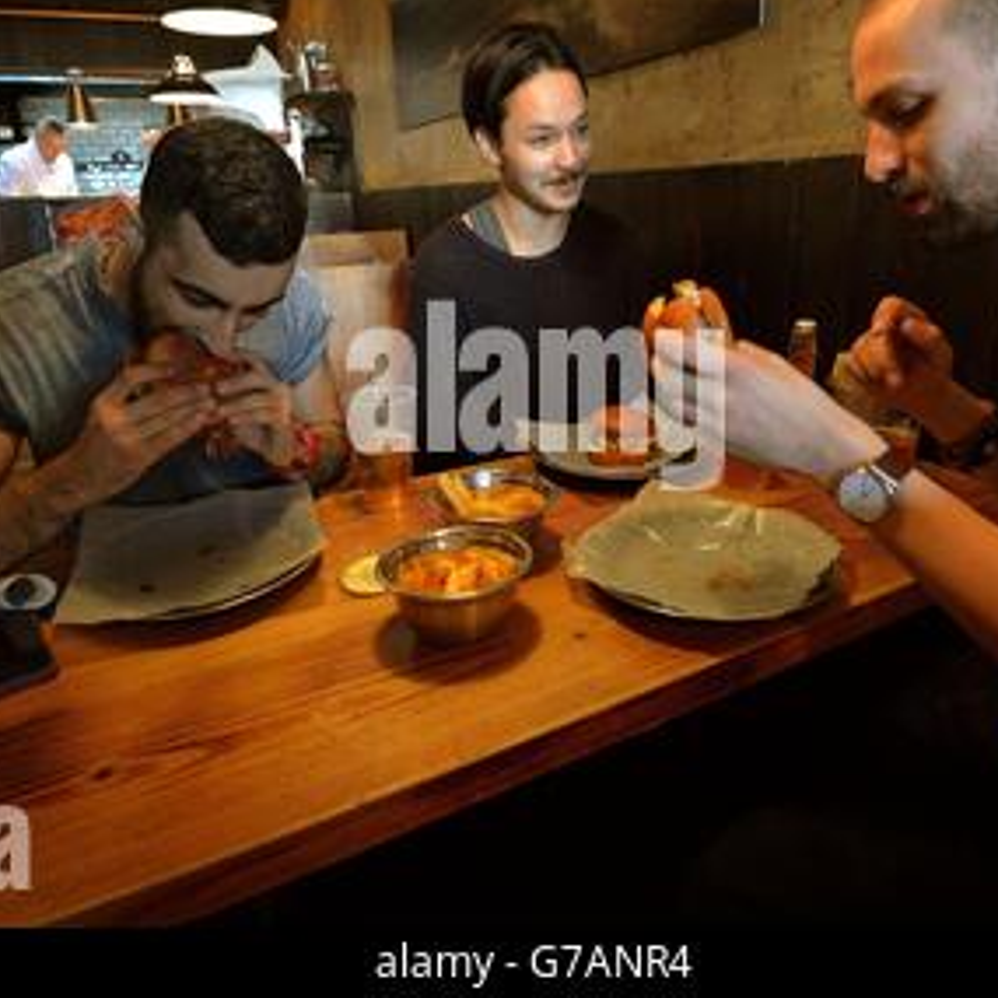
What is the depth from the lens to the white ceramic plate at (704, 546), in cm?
110.1
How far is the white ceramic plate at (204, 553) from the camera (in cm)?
109.4
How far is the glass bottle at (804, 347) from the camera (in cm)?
138.8
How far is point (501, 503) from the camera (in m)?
1.265
